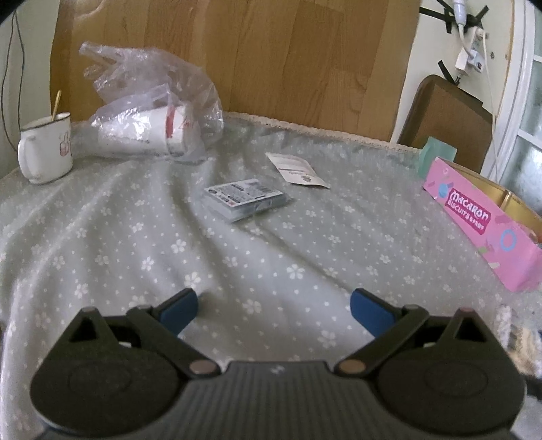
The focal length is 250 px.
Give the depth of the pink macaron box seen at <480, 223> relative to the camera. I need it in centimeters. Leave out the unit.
28.0
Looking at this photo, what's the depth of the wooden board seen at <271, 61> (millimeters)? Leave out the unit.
381
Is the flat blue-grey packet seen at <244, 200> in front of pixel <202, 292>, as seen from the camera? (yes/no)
no
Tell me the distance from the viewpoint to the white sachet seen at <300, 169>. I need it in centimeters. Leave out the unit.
35.4
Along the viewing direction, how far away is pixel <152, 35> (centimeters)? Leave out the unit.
30.6
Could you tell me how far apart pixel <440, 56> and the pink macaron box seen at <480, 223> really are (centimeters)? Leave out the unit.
43.0
